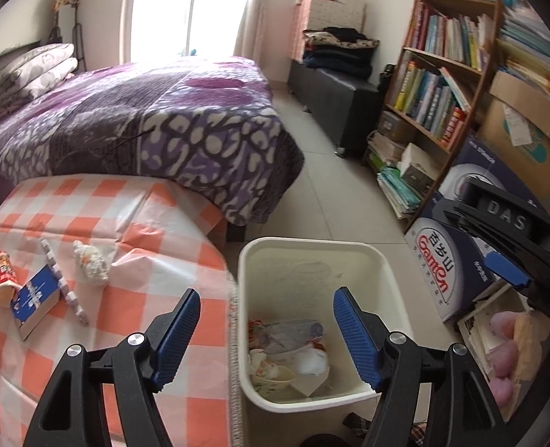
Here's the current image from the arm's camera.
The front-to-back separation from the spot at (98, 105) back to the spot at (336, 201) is 46.5 cm.
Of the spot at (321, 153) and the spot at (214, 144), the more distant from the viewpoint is the spot at (321, 153).
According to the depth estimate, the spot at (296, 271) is 36.7 cm from the camera.
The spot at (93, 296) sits 20.3 cm from the camera.
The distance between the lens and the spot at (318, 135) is 132.4 cm.
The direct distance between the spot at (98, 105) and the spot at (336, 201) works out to 85.5 cm.
